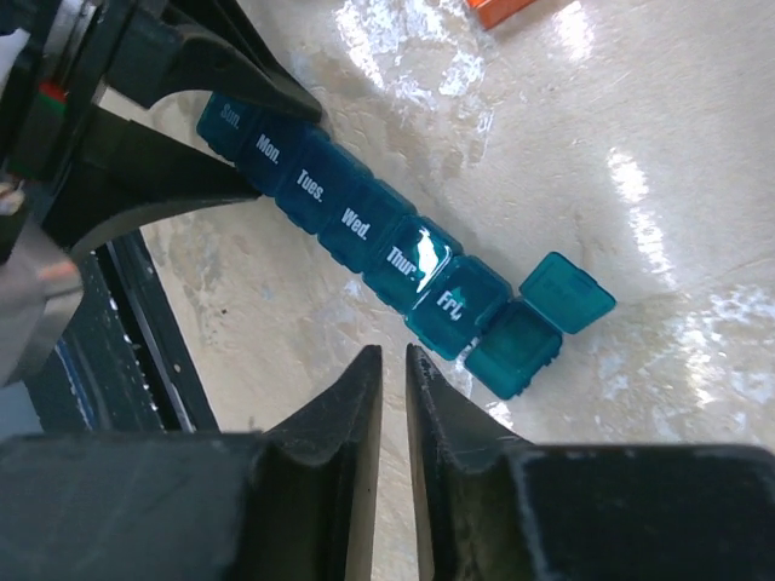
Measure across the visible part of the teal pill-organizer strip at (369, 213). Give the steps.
Real size ≈ 19.9 cm
Endpoints: (209, 102), (560, 346)
Apparent size = √((560 − 209)² + (346 − 102)²) = 427 px
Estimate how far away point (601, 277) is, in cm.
20.4
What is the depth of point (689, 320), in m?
0.19
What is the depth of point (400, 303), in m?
0.21
